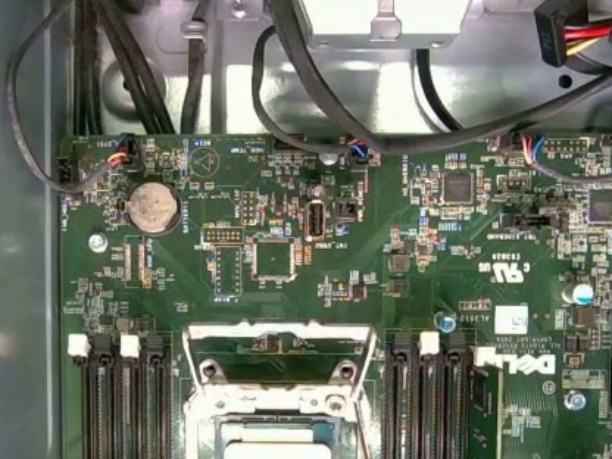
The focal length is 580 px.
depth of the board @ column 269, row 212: 23.8 cm
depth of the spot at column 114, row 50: 24.7 cm
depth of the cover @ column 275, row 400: 22.9 cm
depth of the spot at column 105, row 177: 23.6 cm
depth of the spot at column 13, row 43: 20.4 cm
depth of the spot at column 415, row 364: 23.4 cm
